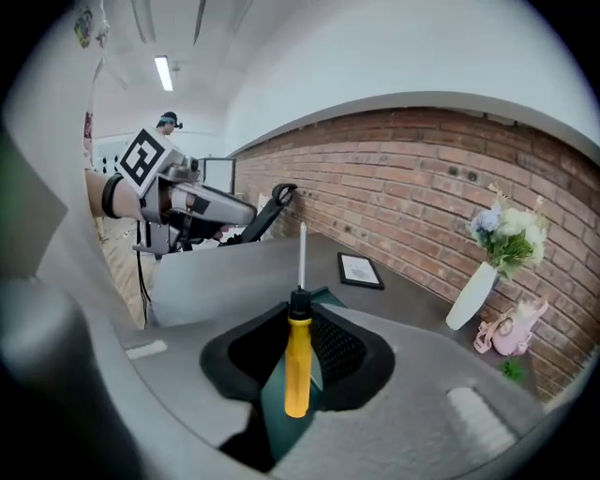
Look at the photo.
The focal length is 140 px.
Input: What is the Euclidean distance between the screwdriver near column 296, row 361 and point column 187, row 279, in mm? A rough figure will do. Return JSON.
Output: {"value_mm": 396}
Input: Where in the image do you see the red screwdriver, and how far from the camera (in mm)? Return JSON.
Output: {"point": null, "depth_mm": null}
